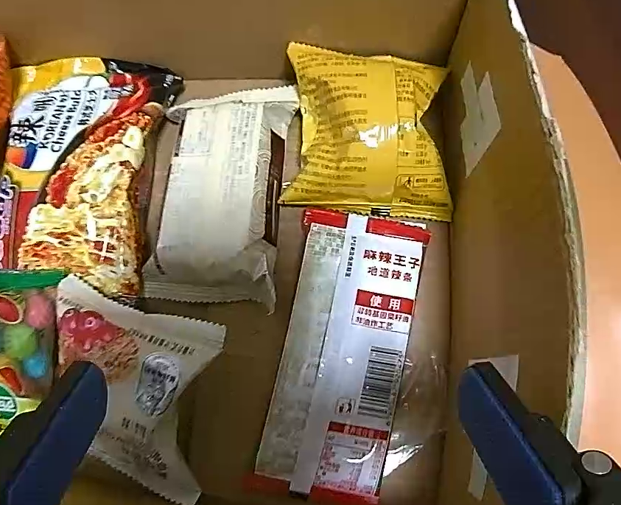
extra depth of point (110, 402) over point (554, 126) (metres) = 0.04
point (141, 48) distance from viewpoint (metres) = 0.22
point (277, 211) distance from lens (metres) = 0.21
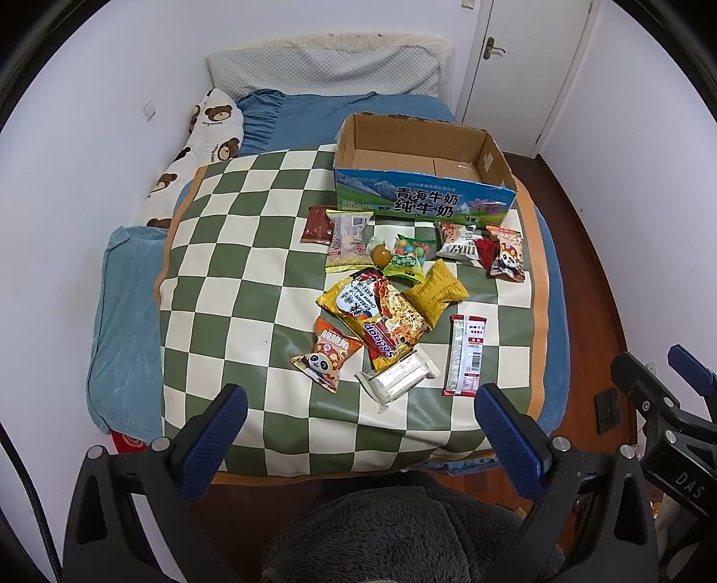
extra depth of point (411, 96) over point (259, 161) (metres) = 0.75
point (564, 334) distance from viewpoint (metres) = 0.46
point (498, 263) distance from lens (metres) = 0.42
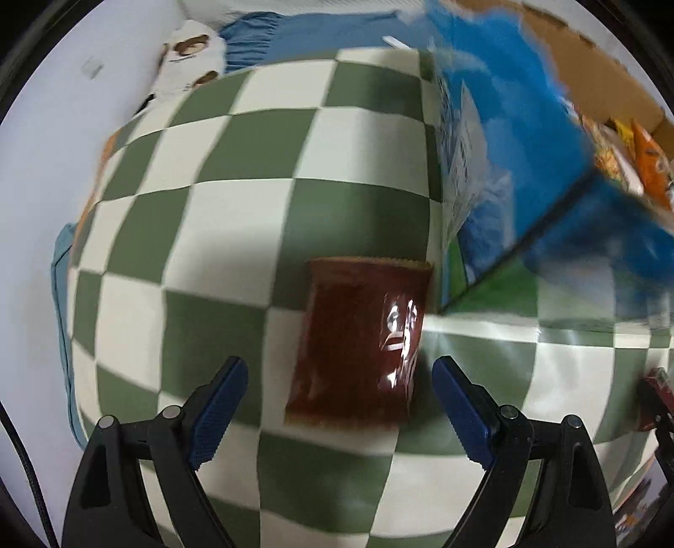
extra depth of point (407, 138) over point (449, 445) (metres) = 0.03
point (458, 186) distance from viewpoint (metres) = 0.09
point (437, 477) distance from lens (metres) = 0.11
